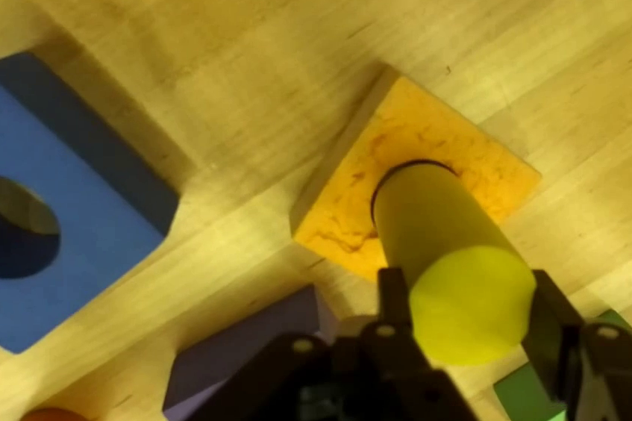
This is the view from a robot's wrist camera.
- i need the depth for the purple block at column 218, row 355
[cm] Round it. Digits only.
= 24
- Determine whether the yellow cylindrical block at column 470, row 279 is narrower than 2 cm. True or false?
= false
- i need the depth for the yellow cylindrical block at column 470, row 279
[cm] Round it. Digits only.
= 15
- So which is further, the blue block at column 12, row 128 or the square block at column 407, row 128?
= square block
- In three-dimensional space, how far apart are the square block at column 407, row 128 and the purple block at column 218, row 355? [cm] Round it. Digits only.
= 13
